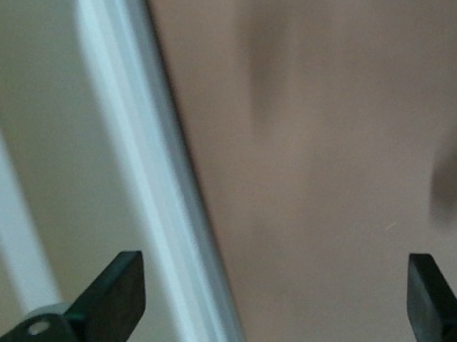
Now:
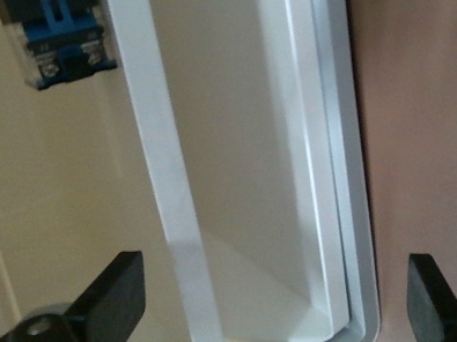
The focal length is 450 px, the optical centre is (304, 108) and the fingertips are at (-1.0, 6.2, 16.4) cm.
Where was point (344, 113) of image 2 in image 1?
[186, 203]
